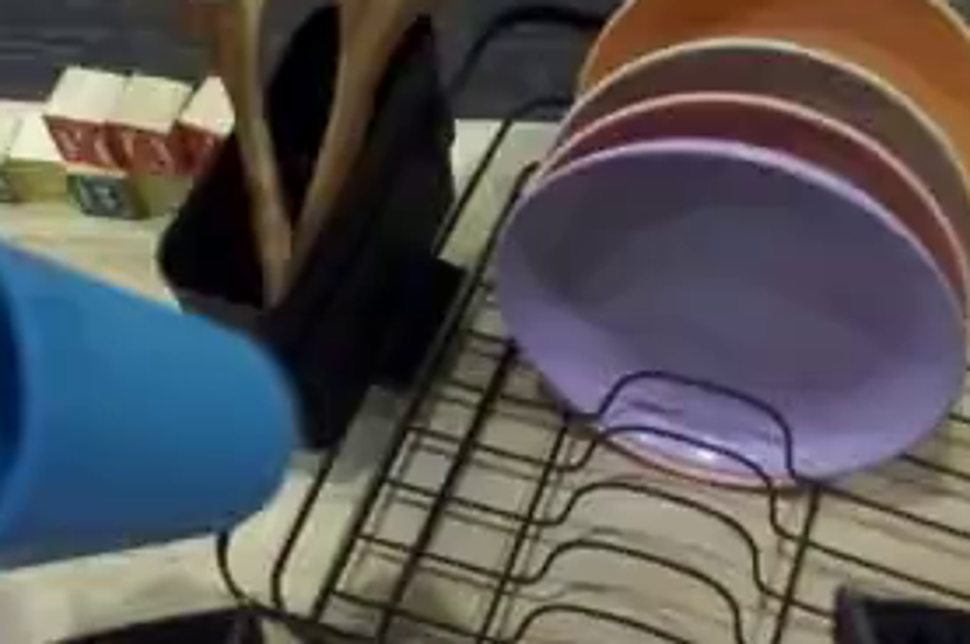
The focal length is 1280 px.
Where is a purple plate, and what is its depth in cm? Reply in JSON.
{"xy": [730, 302], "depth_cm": 48.3}
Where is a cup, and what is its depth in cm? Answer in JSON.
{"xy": [61, 425], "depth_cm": 24.1}
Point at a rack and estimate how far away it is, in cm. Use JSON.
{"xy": [527, 579], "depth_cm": 52.7}
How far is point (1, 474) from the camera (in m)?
0.288
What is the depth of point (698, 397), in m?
0.524
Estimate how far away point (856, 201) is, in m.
0.398
